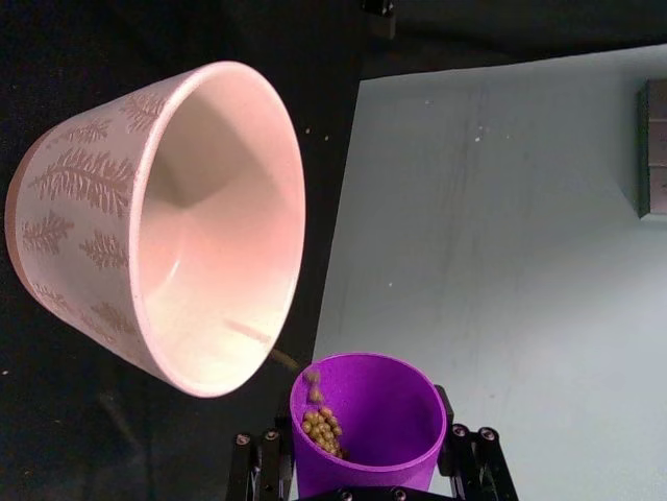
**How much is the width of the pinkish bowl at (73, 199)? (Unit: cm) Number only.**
13.4

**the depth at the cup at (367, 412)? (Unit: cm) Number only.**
16.4

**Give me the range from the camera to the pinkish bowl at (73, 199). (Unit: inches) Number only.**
5.1

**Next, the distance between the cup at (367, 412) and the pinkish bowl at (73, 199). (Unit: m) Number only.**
0.130

